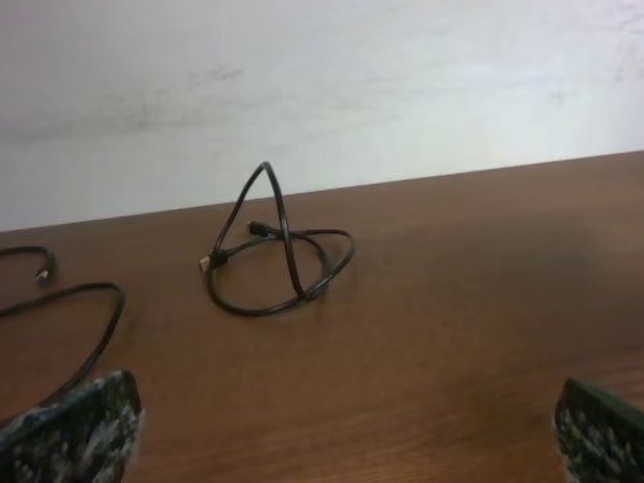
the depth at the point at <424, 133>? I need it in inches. 23.8 inches
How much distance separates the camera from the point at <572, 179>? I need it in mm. 580 millimetres
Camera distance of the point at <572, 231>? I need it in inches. 18.2 inches
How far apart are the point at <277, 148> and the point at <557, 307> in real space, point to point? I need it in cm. 40.0 centimetres
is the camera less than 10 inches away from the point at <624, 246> No
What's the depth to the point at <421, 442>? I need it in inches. 10.5 inches
